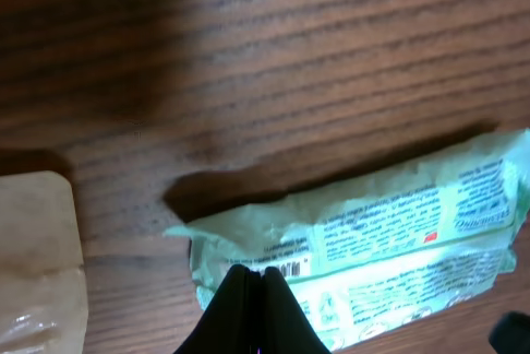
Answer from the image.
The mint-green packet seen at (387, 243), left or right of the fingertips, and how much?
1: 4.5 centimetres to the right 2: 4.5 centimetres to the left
1: 4.5 centimetres to the right
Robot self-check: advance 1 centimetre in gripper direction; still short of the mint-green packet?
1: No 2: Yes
2: Yes
